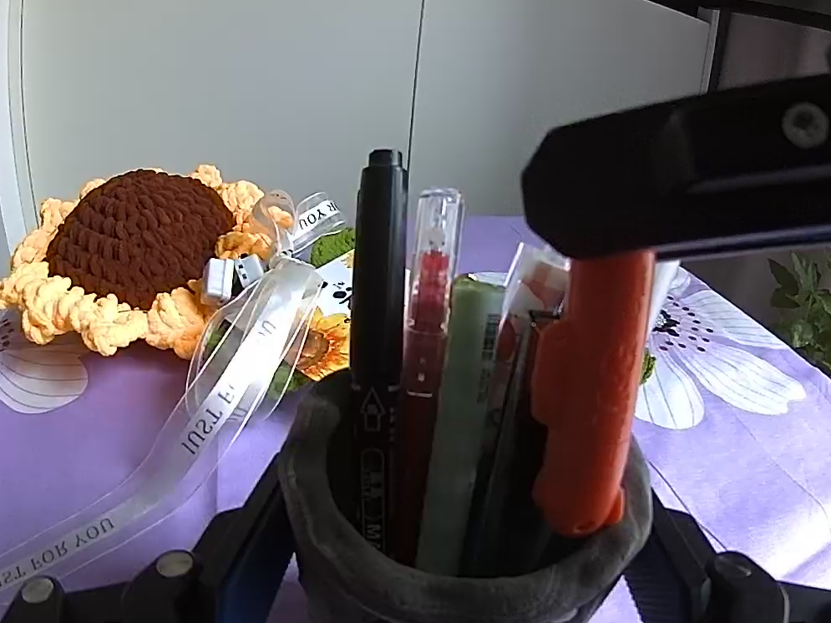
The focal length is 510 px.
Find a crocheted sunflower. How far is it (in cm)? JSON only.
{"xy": [114, 262], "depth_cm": 23.5}
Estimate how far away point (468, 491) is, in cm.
9.2
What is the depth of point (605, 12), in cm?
63.2
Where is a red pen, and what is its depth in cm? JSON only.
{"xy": [438, 205], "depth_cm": 10.7}
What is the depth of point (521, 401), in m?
0.086
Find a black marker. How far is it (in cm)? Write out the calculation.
Pixel: (382, 194)
Endpoints: (350, 348), (402, 350)
Size in the image = √((402 - 350)² + (350 - 348)²) = 52 px
True size ≈ 1.0 cm
Depth = focal length × true size / size in the image = 510 × 1.0 / 52 = 9.8 cm
